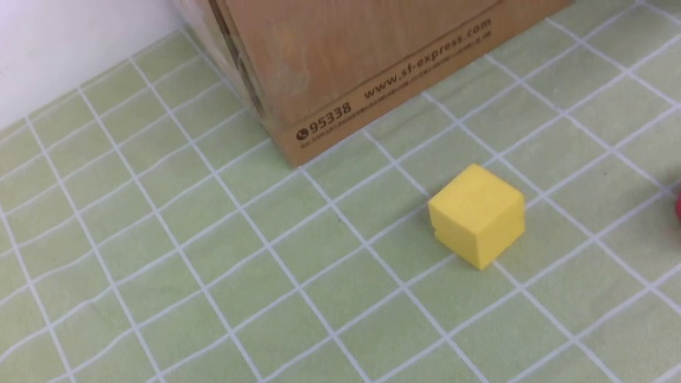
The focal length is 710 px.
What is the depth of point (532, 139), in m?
0.442
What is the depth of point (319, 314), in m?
0.416
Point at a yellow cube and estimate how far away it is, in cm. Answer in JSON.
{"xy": [476, 215], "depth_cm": 38.1}
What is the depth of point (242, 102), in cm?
53.2
